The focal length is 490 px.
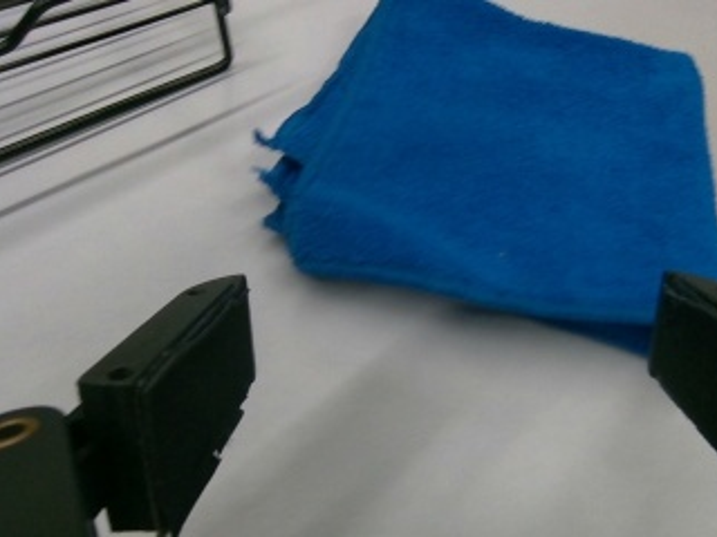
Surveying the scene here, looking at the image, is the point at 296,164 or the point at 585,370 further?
the point at 296,164

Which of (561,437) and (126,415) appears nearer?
(126,415)

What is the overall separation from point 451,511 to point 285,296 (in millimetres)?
82

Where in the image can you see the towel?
(509, 168)

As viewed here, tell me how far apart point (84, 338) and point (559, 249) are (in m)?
0.152

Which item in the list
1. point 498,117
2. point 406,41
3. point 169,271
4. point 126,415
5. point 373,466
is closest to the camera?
point 126,415

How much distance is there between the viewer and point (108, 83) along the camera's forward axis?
0.730ft

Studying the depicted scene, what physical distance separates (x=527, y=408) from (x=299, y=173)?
0.108m

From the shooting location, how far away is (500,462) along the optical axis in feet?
0.440

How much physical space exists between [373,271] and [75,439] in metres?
0.097

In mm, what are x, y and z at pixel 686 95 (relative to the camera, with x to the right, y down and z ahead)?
(141, -75, 196)

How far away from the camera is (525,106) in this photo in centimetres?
19.4

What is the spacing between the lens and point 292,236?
15.8cm

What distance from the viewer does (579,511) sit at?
0.126m

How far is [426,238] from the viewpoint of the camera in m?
0.153

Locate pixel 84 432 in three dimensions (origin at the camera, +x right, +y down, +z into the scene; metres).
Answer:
(-0.035, 0.021, 0.066)

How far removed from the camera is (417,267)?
0.488 feet

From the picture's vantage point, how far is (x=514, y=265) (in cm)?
15.1
